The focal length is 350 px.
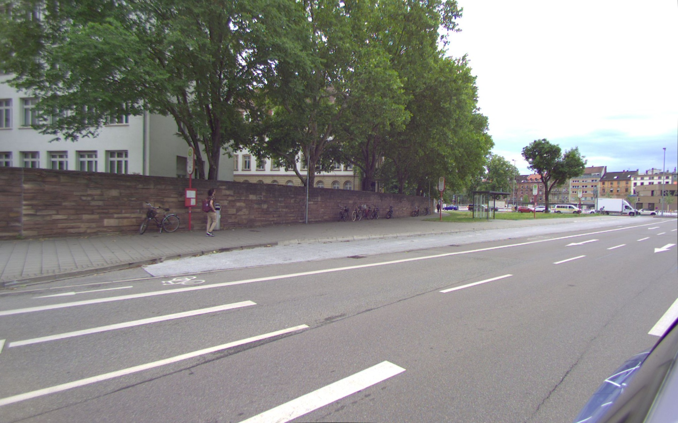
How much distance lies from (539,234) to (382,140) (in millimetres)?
16326

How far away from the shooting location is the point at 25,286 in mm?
6598

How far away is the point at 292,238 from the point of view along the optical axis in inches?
553

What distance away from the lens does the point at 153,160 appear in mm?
21930

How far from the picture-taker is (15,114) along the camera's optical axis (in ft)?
77.7

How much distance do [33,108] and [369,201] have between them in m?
21.0

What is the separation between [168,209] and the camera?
14694 mm

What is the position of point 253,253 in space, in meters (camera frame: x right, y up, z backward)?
(-2.59, -1.41, -11.22)

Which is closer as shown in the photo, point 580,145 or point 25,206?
point 25,206

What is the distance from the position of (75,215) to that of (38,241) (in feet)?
5.12

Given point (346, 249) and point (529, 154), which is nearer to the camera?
point (346, 249)

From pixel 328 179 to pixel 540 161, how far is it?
33092 mm

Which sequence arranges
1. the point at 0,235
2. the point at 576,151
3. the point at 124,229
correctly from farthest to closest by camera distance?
the point at 576,151, the point at 124,229, the point at 0,235

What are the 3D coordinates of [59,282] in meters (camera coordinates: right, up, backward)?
(-5.46, -1.44, -6.95)

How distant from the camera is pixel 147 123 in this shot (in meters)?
21.5

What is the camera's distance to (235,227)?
1711 cm

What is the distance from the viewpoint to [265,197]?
61.9 feet

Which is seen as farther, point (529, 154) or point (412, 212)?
point (529, 154)

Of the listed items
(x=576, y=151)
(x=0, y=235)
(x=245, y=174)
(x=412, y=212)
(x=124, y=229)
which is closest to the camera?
(x=0, y=235)

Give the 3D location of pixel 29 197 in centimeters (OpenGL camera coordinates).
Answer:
(-988, 31, -1134)

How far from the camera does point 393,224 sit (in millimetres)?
22517

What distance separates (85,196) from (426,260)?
39.3 feet

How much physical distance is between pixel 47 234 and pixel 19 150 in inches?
682
